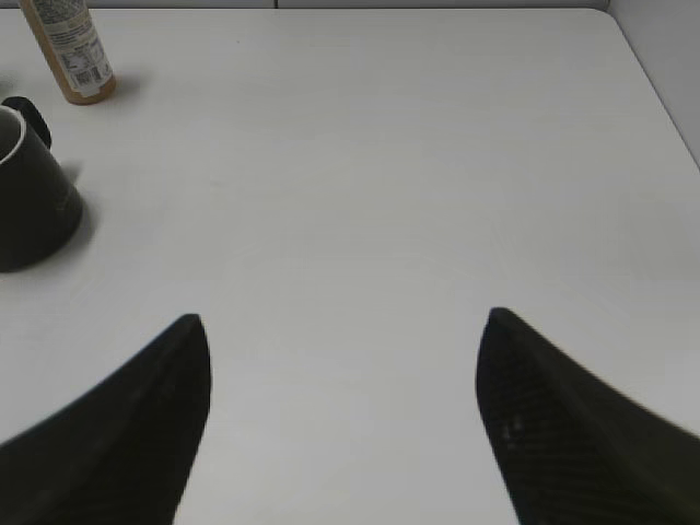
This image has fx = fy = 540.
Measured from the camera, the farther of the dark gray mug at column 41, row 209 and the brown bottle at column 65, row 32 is the brown bottle.
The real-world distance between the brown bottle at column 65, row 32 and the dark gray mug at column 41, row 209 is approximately 18.6 cm.
